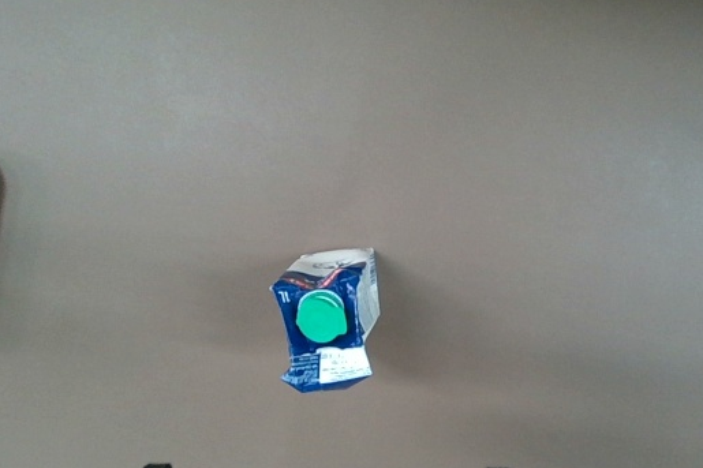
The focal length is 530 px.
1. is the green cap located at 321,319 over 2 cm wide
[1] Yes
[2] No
[1] Yes
